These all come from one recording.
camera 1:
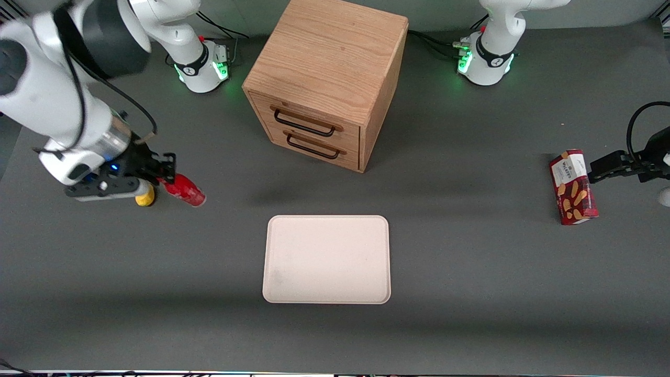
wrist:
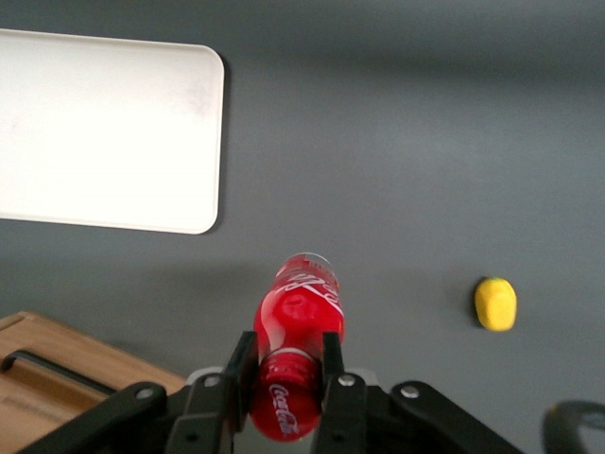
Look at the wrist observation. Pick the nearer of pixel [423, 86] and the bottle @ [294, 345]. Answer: The bottle @ [294, 345]
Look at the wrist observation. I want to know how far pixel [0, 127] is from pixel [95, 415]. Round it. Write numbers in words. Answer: Sixty-two centimetres
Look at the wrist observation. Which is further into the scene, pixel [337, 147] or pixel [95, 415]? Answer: Pixel [337, 147]
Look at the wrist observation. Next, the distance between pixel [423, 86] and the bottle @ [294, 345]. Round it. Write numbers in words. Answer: Forty-eight centimetres
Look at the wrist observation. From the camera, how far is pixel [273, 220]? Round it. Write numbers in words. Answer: Fifty-five centimetres
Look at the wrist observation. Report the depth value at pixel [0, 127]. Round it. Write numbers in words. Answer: Fifty-three centimetres
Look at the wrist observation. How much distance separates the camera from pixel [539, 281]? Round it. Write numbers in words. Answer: Fifty-six centimetres
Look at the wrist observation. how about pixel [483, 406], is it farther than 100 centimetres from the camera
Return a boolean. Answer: False
